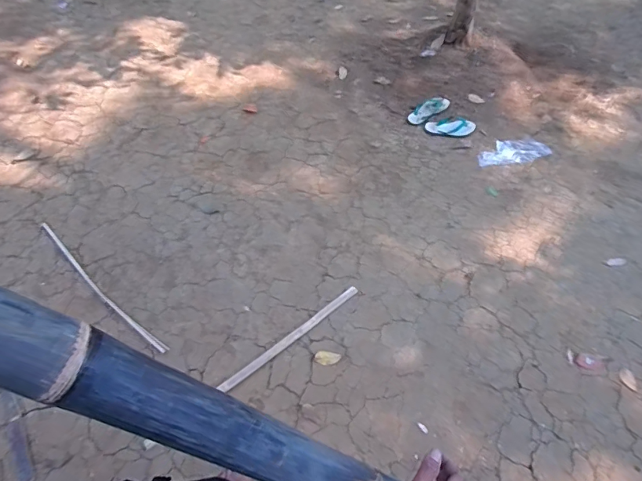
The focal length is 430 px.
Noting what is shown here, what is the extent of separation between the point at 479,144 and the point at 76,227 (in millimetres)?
1943

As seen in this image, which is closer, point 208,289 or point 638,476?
point 638,476

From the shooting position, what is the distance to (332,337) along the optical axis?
1.608 metres

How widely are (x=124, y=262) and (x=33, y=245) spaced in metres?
0.417

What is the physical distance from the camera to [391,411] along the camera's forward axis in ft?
4.748

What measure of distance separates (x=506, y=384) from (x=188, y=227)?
55.30 inches

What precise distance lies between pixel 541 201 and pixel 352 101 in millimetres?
1110

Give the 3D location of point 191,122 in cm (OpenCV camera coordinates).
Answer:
(-70.6, -64.3, 236.3)

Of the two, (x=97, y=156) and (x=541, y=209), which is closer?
(x=541, y=209)

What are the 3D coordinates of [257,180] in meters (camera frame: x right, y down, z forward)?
(-0.304, -0.288, 2.070)

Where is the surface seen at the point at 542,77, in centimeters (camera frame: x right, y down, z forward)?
(127.8, -93.9, 248.2)

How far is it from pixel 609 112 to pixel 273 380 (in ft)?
7.080

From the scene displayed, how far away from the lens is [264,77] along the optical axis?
2588 millimetres

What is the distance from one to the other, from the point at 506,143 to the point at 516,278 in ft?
2.619

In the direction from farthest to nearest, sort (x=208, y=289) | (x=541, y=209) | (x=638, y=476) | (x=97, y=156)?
1. (x=97, y=156)
2. (x=541, y=209)
3. (x=208, y=289)
4. (x=638, y=476)

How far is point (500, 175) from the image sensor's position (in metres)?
2.031

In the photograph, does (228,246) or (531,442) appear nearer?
(531,442)

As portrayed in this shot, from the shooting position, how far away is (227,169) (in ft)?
6.951

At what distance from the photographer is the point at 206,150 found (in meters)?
2.227

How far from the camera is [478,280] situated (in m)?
1.719

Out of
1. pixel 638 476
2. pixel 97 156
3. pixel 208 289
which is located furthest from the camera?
pixel 97 156

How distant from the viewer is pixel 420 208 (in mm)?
1936

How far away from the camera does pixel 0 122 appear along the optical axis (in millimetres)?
2354
